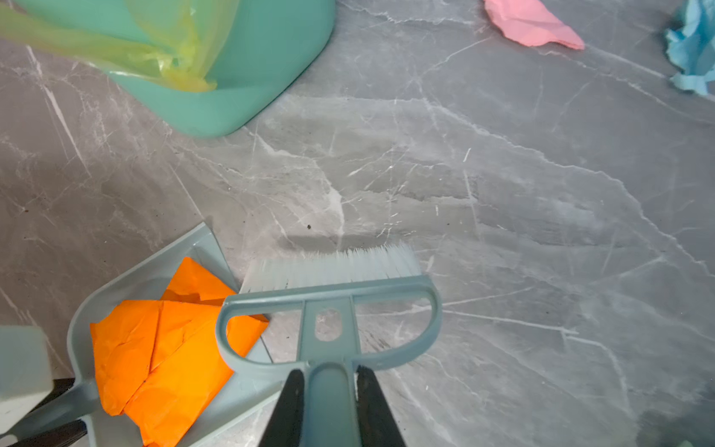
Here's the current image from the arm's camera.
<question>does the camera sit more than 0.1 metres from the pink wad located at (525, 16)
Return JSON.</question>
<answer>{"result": true}</answer>
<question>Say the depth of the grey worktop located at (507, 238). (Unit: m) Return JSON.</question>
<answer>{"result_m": 0.210}</answer>
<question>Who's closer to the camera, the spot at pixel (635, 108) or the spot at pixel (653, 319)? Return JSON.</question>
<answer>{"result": "spot at pixel (653, 319)"}</answer>
